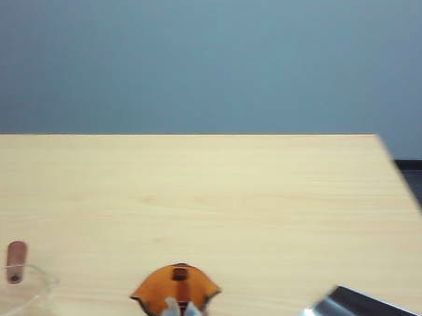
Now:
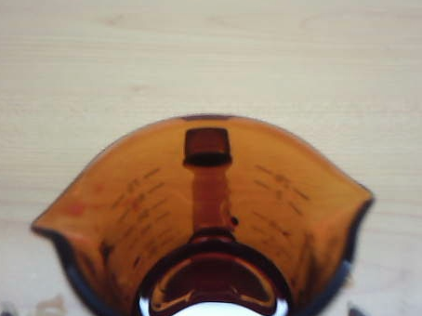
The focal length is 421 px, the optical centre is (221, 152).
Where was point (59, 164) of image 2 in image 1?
[123, 277]
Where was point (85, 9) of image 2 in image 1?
[132, 193]
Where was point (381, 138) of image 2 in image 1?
[262, 266]
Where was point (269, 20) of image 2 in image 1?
[225, 199]
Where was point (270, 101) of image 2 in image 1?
[217, 247]
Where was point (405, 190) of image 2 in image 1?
[264, 289]
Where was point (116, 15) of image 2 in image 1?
[148, 196]
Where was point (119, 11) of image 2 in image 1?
[150, 194]
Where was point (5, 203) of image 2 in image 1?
[103, 293]
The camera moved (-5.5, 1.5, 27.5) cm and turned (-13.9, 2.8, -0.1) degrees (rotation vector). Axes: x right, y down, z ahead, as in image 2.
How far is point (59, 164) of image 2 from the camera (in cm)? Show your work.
In image 1: (123, 277)
Lens distortion: small
With the camera's turn undone = (123, 277) rotated by (13.9, -2.8, 0.1) degrees = (105, 172)
Parallax in x = 105 − 59 = 46 px
Pixels from centre = 105 − 221 = -116 px
Depth = (focal length × move right − pixels from centre × move ahead) ÷ parallax = (421 × (-5.5) − (-116) × 27.5) ÷ 46 = (-2315.5 − (-3190)) ÷ 46 = 874.5 ÷ 46 = 19.0 cm
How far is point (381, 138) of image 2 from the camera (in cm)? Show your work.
In image 1: (262, 266)
Lens distortion: small
With the camera's turn undone = (262, 266) rotated by (13.9, -2.8, 0.1) degrees = (240, 161)
Parallax in x = 240 − 381 = -141 px
Pixels from centre = 240 − 221 = 19 px
Depth = (focal length × move right − pixels from centre × move ahead) ÷ parallax = (421 × (-5.5) − 19 × 27.5) ÷ (-141) = (-2315.5 − 522.5) ÷ (-141) = -2838 ÷ (-141) = 20.1 cm
